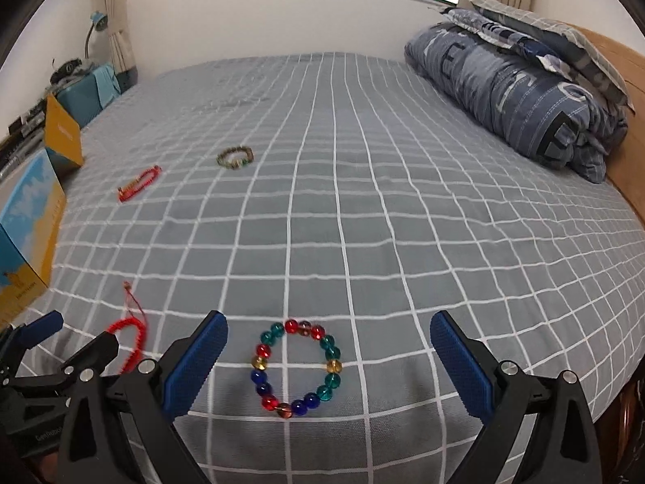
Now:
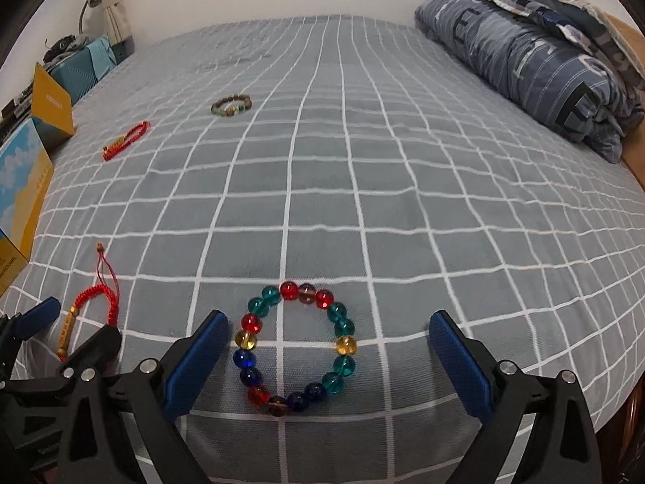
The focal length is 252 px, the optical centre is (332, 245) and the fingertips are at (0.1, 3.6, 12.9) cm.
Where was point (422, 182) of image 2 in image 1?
[399, 233]
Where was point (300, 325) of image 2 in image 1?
[300, 351]
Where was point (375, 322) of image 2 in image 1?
[356, 349]
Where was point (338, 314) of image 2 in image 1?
[328, 343]
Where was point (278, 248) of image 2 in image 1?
[282, 293]
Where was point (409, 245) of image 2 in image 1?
[386, 288]
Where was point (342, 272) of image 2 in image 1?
[331, 312]
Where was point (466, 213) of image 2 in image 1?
[436, 258]
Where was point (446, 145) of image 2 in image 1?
[424, 195]
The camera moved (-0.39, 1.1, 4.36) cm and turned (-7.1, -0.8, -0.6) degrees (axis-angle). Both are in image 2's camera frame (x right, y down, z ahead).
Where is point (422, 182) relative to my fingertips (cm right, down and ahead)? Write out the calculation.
In image 1: (399, 233)
Lens distortion: too large to triangulate
Depth by eye: about 19.2 cm
Right of the camera: about 7.3 cm
Down from the camera: about -5.1 cm
From the fingertips = (right, down, depth) - fingertips = (7.3, -5.1, 19.2) - (0.1, 3.6, 12.9) = (7.2, -8.7, 6.3) cm
Between the fingers? no
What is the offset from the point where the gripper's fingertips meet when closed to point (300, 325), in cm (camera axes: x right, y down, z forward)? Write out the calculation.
In image 1: (300, 351)
Lens distortion: too large to triangulate
Depth by eye: about 12.0 cm
Right of the camera: about -1.6 cm
Down from the camera: about 4.0 cm
From the fingertips = (right, down, depth) - fingertips = (-1.6, 4.0, 12.0) - (0.1, 3.6, 12.9) = (-1.7, 0.4, -0.9) cm
Between the fingers? yes
